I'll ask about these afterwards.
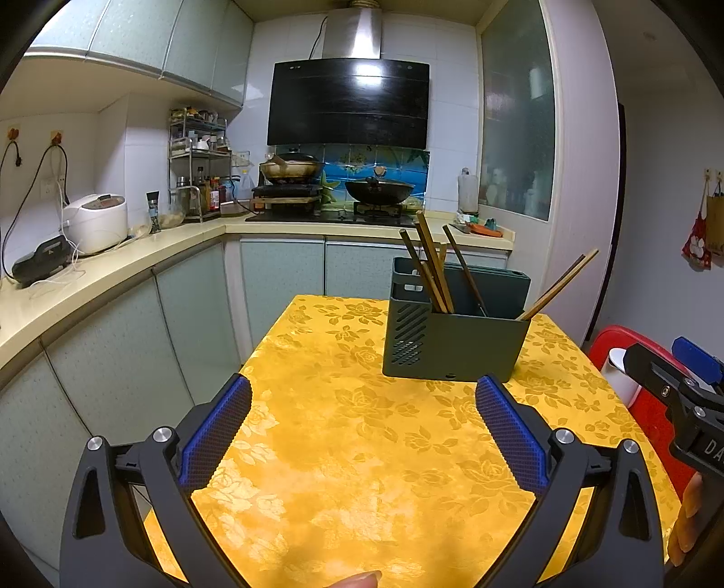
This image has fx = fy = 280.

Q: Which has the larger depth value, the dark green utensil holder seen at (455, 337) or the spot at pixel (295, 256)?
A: spot at pixel (295, 256)
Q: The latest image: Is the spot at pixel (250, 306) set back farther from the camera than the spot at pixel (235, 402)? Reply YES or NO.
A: YES
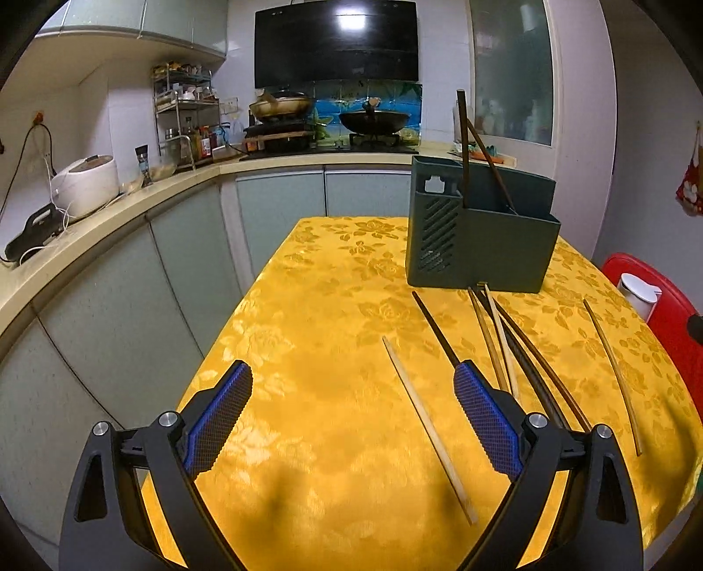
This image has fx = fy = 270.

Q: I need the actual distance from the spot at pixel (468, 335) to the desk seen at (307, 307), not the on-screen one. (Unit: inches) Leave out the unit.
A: 7.4
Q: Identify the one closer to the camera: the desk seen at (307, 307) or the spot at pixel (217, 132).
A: desk seen at (307, 307)
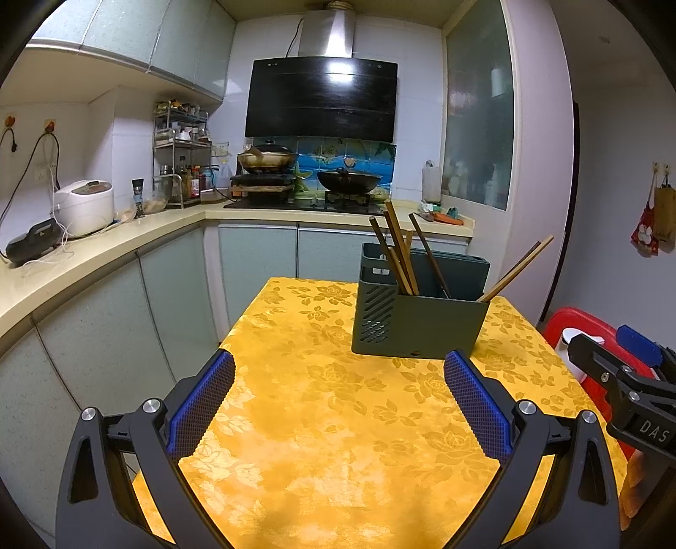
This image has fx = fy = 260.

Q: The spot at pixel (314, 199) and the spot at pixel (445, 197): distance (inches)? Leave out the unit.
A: 29.4
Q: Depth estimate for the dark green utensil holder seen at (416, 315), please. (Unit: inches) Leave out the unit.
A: 14.5
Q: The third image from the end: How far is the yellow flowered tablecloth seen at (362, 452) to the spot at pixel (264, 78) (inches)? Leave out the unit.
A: 72.9
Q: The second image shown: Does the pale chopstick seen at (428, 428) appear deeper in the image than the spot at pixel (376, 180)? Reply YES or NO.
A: NO
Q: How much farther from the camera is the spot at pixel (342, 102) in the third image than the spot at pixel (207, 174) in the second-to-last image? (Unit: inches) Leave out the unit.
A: 13.6
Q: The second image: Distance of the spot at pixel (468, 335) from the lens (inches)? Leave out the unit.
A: 10.8
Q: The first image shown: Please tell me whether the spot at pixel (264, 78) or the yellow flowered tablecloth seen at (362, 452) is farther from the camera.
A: spot at pixel (264, 78)
